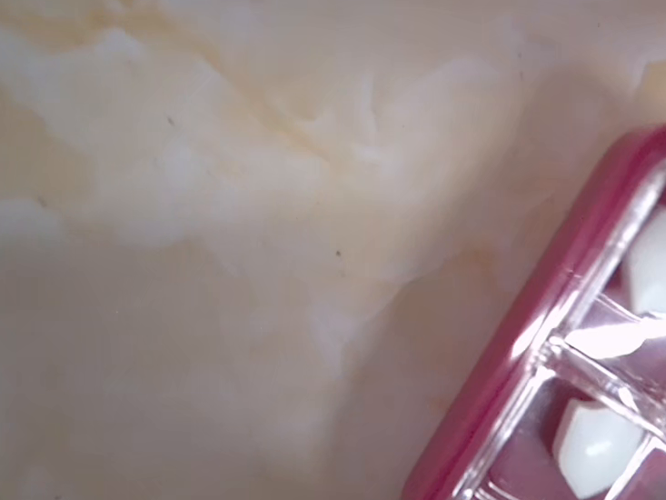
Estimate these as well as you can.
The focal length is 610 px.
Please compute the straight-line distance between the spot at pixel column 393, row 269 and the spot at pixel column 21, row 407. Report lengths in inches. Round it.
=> Approximately 2 inches.
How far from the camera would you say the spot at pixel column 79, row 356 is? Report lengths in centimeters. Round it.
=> Close to 9 centimeters.
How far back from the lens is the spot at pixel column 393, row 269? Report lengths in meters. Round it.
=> Roughly 0.09 meters.
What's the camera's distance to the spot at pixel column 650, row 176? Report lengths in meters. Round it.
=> Its depth is about 0.08 meters.
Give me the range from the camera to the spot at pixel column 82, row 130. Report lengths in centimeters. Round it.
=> 8 centimeters.
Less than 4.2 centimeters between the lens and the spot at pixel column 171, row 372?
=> no
